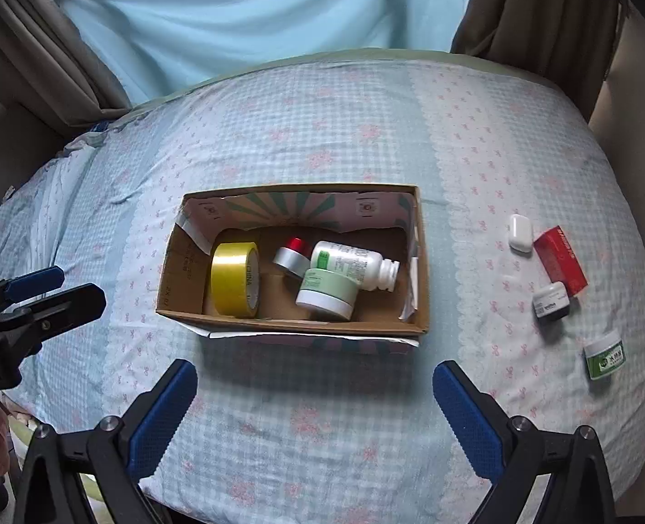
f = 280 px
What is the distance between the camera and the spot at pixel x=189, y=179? around 504 mm
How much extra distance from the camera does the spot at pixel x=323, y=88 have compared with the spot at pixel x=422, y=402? around 224 mm
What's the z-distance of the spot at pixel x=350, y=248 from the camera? around 346 mm
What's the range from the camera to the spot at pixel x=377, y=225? around 378 mm
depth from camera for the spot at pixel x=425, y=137 around 440 mm
